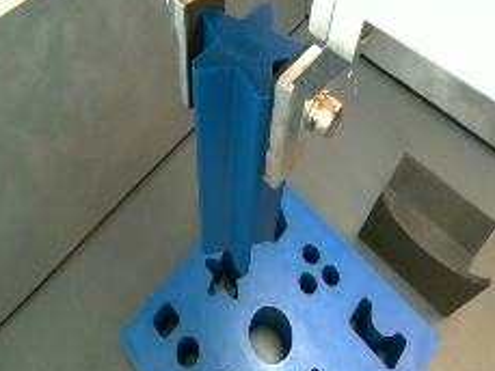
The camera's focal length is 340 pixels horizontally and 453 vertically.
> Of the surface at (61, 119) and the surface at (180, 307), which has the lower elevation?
the surface at (180, 307)
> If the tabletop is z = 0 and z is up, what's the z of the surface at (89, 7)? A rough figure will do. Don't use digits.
fourteen centimetres
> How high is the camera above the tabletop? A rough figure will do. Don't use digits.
thirty-nine centimetres
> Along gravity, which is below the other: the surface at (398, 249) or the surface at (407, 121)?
the surface at (407, 121)
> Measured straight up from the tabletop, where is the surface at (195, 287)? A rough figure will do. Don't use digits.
five centimetres
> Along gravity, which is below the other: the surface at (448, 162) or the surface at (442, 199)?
the surface at (448, 162)
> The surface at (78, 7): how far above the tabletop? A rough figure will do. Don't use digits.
fourteen centimetres
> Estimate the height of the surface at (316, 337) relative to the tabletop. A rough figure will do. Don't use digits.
five centimetres
